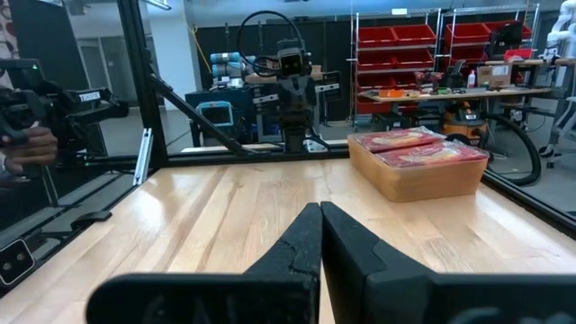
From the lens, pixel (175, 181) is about 66 centimetres away.
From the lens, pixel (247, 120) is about 311 centimetres away.
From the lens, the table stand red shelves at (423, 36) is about 368 centimetres away.
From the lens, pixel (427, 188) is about 50 centimetres away.
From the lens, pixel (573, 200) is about 211 centimetres away.
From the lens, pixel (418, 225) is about 43 centimetres away.
